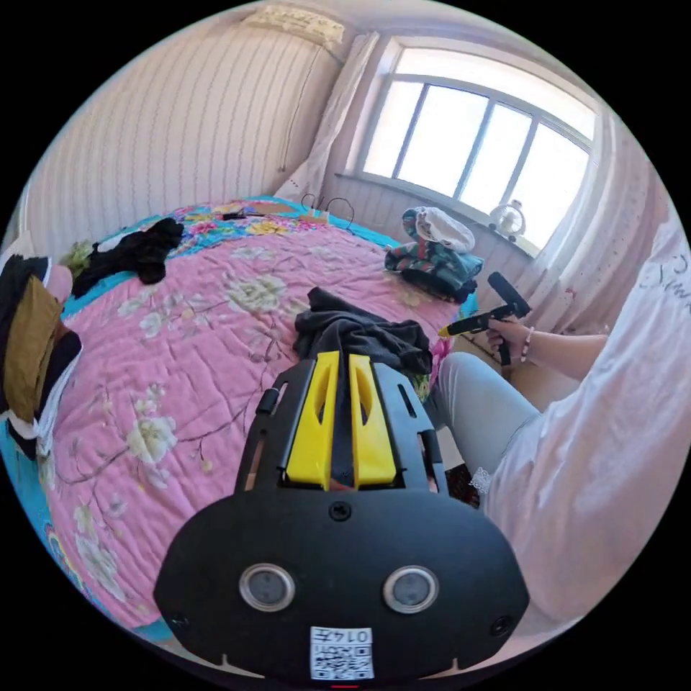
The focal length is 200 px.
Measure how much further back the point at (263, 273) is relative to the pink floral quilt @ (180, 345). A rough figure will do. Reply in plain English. That's about 254mm.
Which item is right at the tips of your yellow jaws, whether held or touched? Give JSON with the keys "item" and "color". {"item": "crumpled cloth or garment", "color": "dark grey"}
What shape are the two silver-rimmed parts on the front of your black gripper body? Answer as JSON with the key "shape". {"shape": "round"}
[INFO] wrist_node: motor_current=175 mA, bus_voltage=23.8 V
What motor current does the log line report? The log line reports a motor current of 175 mA.
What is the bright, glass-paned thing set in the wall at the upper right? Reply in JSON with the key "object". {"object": "window"}
